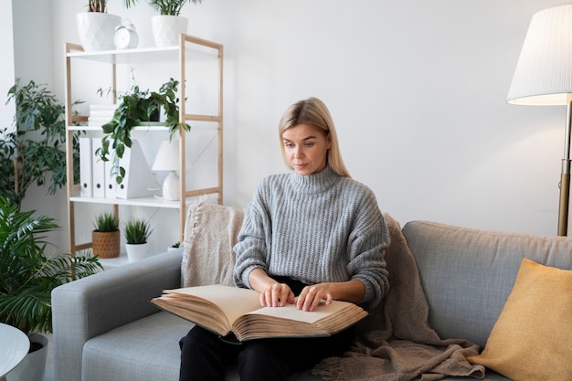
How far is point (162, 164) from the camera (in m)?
2.711
